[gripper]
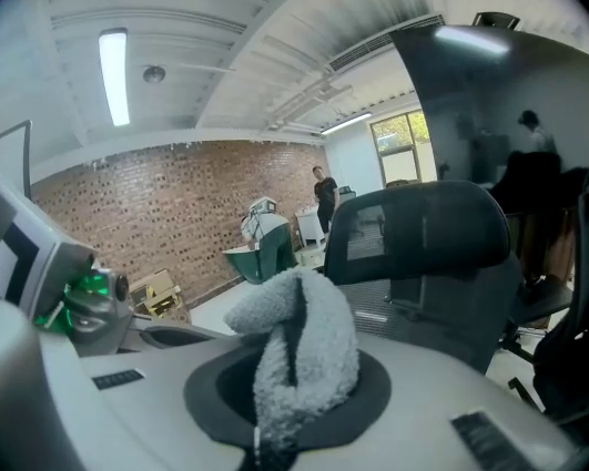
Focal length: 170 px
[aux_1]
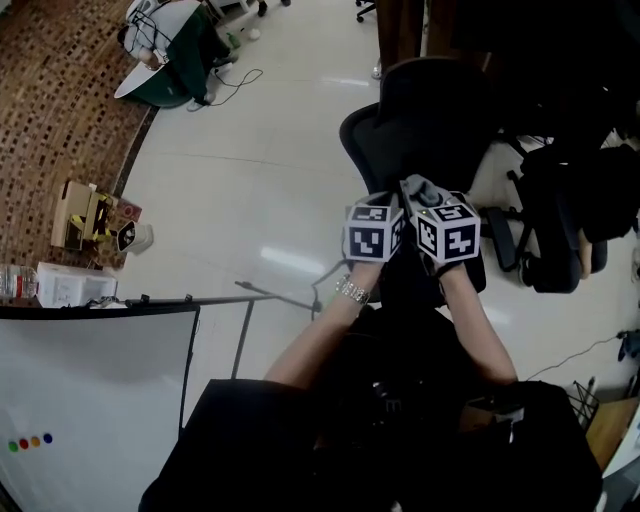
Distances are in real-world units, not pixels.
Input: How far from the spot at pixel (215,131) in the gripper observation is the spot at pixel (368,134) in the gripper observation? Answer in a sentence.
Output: The spot at pixel (215,131) in the gripper observation lies at a distance from the spot at pixel (368,134) in the gripper observation of about 3.46 m.
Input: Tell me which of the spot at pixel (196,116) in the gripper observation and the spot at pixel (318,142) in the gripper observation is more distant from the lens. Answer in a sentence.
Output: Comparing the spot at pixel (318,142) in the gripper observation and the spot at pixel (196,116) in the gripper observation, the more distant object is the spot at pixel (318,142) in the gripper observation.
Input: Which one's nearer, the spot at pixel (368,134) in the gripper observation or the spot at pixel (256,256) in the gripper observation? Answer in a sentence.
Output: Between the spot at pixel (368,134) in the gripper observation and the spot at pixel (256,256) in the gripper observation, the one more in the foreground is the spot at pixel (256,256) in the gripper observation.
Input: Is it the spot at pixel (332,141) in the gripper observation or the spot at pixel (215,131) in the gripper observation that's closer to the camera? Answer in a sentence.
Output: Of the spot at pixel (332,141) in the gripper observation and the spot at pixel (215,131) in the gripper observation, the lower depth value goes to the spot at pixel (215,131) in the gripper observation.
